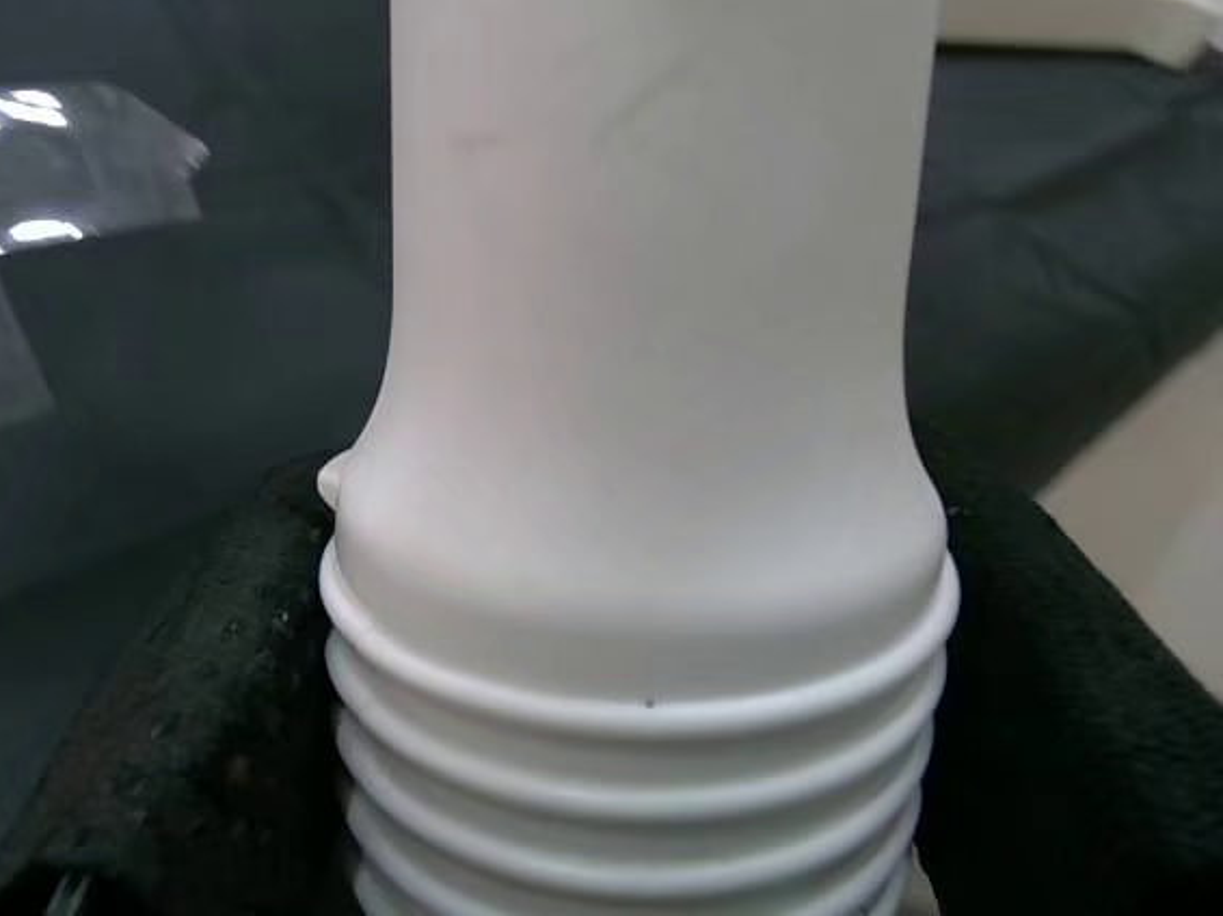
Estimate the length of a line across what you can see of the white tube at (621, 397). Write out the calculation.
Physical span ≈ 3.7 cm
Edge pixels: (381, 397), (902, 397)
Span in the image = 902 - 381 = 521 px
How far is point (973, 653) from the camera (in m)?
0.066
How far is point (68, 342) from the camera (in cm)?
16.5
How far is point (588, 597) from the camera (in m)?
0.055
